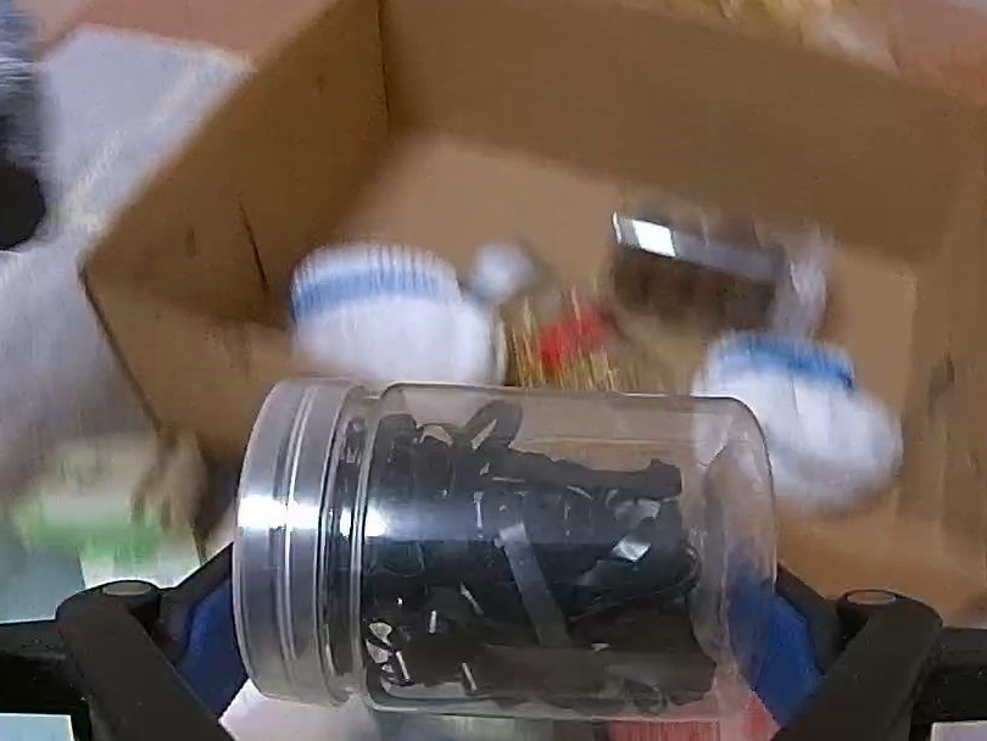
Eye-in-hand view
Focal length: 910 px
Please compute the straight-line distance between the cardboard box at (449, 110) and the jar at (435, 545). Answer in cm. Answer: 36.1 centimetres
Need to know how long the jar at (435, 545) is before moving on. Answer in cm. Answer: 6.9 centimetres
Distance of the jar at (435, 545) from the lens in cm? Answer: 10.9 centimetres
For a two-finger grasp, how wide is the jar at (435, 545) in cm? Answer: 4.4 centimetres
